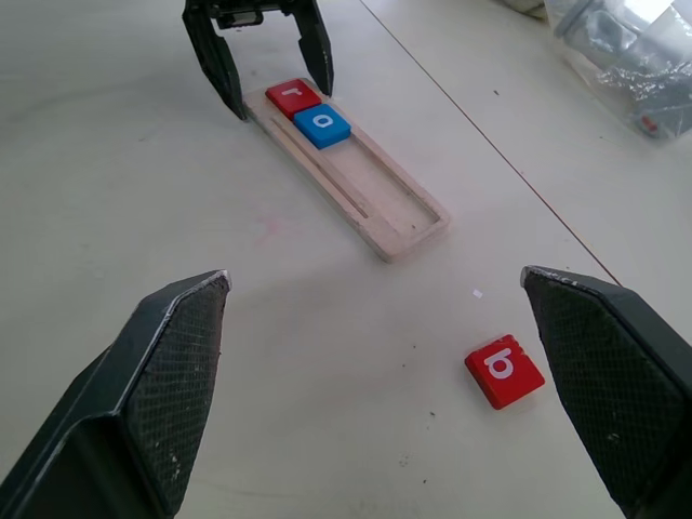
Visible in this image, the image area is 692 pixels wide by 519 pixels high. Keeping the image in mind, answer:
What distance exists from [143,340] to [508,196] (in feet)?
0.926

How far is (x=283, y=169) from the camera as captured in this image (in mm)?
281

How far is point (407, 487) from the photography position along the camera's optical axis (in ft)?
0.598

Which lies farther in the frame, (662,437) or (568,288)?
(568,288)

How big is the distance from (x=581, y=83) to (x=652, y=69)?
6.1cm

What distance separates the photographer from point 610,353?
6.9cm

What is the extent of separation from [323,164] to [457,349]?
147mm

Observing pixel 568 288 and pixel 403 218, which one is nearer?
pixel 568 288

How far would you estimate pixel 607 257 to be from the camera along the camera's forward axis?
0.920 ft

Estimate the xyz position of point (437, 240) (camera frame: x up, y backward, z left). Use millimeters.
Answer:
(12, -265, -60)

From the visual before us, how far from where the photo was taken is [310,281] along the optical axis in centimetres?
23.5

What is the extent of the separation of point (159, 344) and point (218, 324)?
30mm

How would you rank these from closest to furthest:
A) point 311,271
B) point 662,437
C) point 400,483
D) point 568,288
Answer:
point 662,437, point 568,288, point 400,483, point 311,271

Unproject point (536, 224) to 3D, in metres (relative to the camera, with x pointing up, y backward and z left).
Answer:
(0.024, -0.287, -0.132)

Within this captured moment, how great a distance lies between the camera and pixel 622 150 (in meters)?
0.353

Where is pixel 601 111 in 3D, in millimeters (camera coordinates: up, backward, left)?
(134, -383, -236)

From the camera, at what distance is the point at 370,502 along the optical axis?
0.175 meters

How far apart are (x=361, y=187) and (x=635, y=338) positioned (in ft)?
0.740

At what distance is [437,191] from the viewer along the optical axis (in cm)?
29.0

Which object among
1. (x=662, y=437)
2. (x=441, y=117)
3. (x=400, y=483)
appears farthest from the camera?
(x=441, y=117)

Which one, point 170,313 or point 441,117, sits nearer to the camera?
point 170,313

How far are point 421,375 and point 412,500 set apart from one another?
2.23 inches

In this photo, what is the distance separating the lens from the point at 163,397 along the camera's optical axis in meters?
0.065
